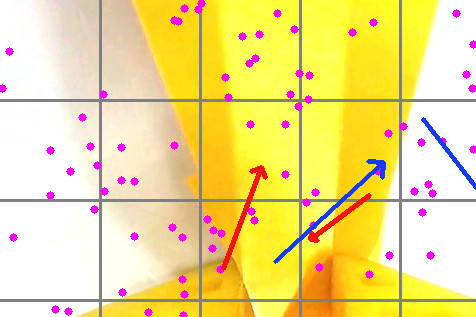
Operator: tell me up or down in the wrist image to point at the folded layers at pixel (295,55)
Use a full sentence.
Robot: Judging by the wrist camera, the tool tip reaches alignment with the folded layers at pixel (295,55) by moving up.
